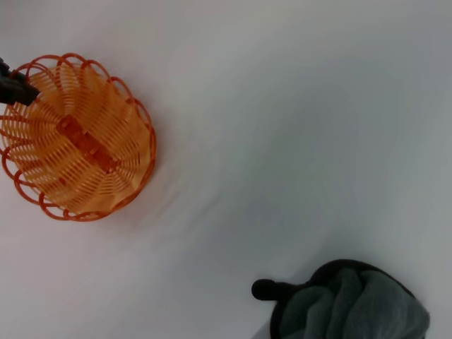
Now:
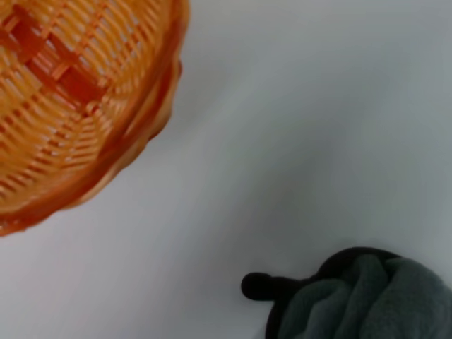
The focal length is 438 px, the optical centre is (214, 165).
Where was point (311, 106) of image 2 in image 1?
[295, 161]
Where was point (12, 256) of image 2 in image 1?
[79, 270]
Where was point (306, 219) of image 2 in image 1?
[292, 243]
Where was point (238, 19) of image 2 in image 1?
[242, 96]
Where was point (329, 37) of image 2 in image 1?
[309, 110]
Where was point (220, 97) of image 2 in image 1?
[229, 153]
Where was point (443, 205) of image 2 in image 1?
[391, 234]
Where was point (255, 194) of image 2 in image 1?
[255, 225]
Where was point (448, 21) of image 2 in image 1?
[397, 99]
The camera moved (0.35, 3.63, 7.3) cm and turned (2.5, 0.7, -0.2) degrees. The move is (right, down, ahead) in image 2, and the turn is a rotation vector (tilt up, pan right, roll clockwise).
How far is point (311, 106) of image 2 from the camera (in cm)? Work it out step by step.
In image 1: (295, 161)
Lens distortion: small
Corrected for the turn = (295, 161) rotated by (-2.5, -0.7, 0.2) degrees = (290, 180)
Parallax in y = 180 − 106 = 74 px
Pixels from centre = 180 − 165 = 15 px
Depth = (focal length × move down − pixels from centre × move ahead) ÷ parallax = (438 × 3.63 − 15 × 7.3) ÷ 74 = (1589.94 − 109.5) ÷ 74 = 1480.44 ÷ 74 = 20.0 cm
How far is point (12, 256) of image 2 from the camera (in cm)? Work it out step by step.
In image 1: (79, 270)
Lens distortion: small
Corrected for the turn = (79, 270) rotated by (-2.5, -0.7, 0.2) degrees = (71, 290)
Parallax in x = 71 − 12 = 59 px
Pixels from centre = 71 − 214 = -143 px
Depth = (focal length × move right − pixels from centre × move ahead) ÷ parallax = (438 × 0.35 − (-143) × 7.3) ÷ 59 = (153.3 − (-1043.9)) ÷ 59 = 1197.2 ÷ 59 = 20.3 cm
